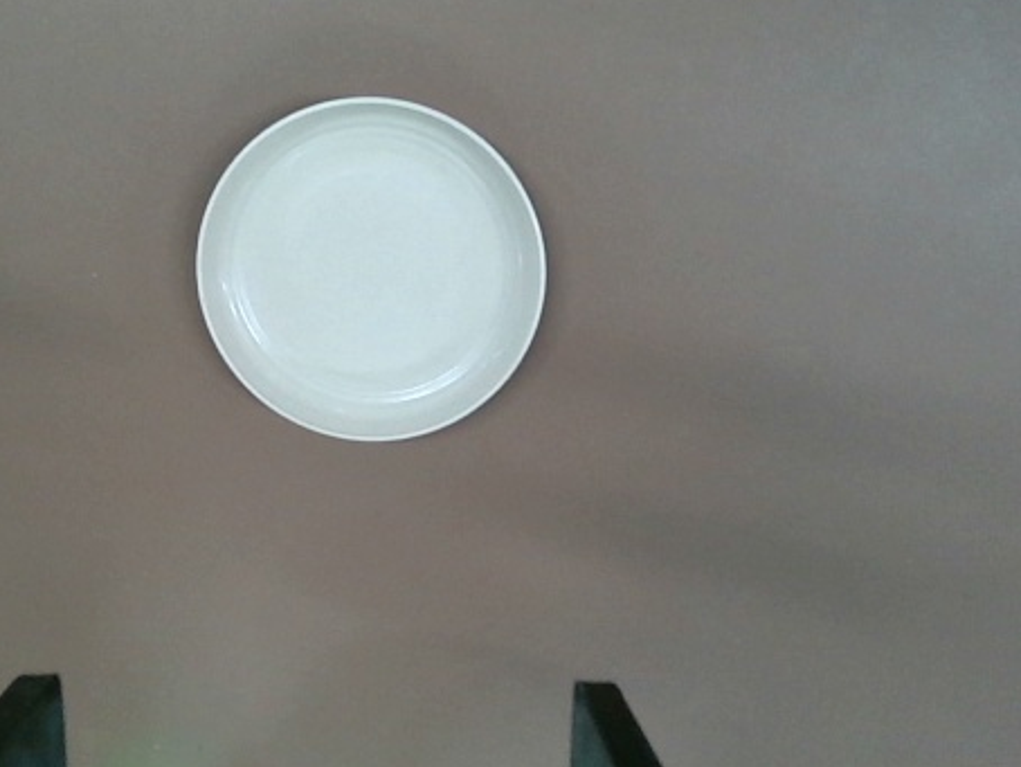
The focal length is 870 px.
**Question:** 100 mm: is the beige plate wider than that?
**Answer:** yep

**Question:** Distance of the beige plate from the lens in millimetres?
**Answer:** 513

